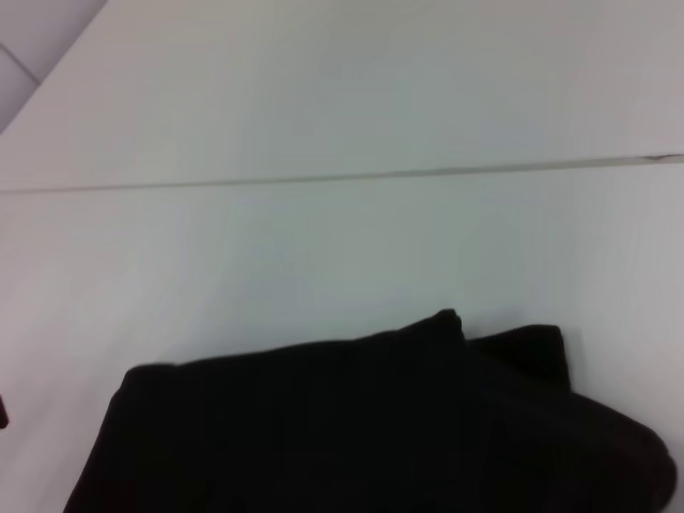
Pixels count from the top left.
(1) In this picture, how far from the camera is the spot at pixel (x=468, y=374)? Give it in inches.
Solution: Roughly 11.3 in
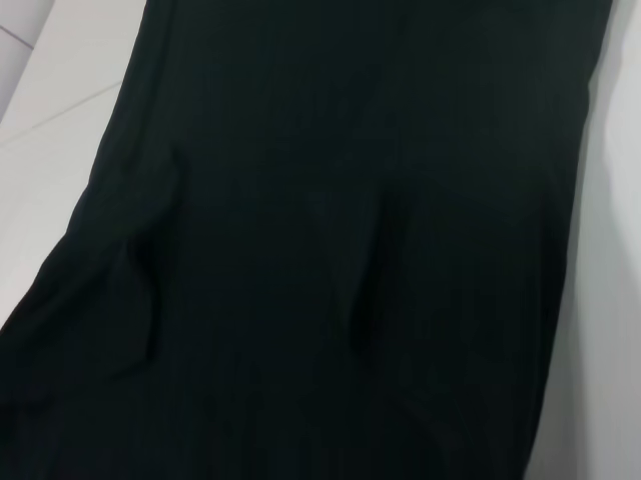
(2) In this picture, how far from the camera is the spot at pixel (x=523, y=172)? Give it in inches.
Solution: Roughly 10.1 in
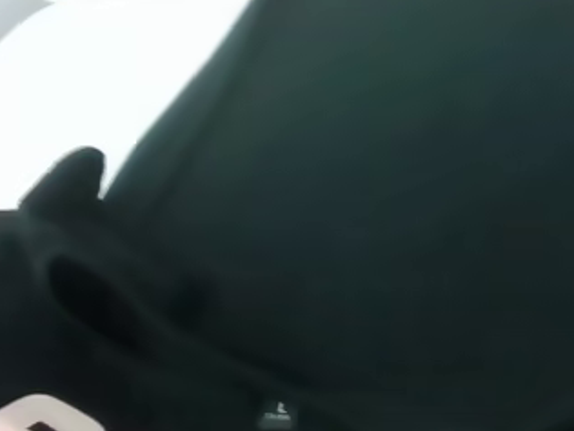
(3) In this picture, how far from the camera is the spot at pixel (x=493, y=302)? Give it in inches.
Solution: Roughly 14.1 in
